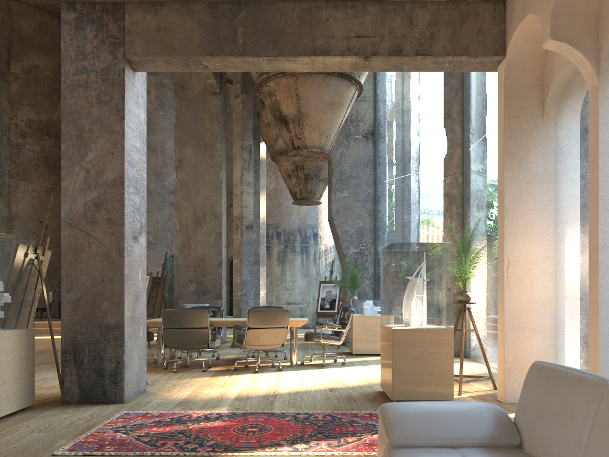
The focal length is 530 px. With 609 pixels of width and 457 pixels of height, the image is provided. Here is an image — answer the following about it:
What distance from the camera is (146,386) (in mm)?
5968

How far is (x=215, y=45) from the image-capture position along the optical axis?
5.39 m

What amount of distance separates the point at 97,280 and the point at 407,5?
3968 mm

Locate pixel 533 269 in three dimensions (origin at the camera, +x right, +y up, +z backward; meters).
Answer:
(2.21, -0.40, -5.17)

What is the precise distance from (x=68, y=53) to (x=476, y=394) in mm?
5293

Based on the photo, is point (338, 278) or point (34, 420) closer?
point (34, 420)

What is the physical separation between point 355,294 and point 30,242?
4885cm

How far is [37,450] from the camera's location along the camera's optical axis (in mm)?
3357

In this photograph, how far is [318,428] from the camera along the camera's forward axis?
3929 mm

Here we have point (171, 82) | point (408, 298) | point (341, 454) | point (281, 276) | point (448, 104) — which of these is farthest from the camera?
point (408, 298)

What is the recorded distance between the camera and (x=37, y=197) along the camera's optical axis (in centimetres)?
1955

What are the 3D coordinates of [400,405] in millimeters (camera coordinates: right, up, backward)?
(442, -808, -2366)

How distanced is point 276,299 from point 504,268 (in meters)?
13.7

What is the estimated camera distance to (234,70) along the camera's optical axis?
5.68 metres

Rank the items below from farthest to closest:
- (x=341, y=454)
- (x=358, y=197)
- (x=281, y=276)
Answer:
1. (x=281, y=276)
2. (x=358, y=197)
3. (x=341, y=454)

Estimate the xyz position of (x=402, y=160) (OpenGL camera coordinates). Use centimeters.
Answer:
(845, 578, -4750)

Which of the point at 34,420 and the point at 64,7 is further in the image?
the point at 64,7

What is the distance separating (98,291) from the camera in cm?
508

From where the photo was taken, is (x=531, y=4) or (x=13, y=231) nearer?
(x=531, y=4)

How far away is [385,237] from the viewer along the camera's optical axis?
2540 centimetres

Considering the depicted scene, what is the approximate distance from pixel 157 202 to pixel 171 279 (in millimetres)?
2773

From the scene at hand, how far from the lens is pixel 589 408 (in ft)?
5.87

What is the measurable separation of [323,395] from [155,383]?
6.92ft
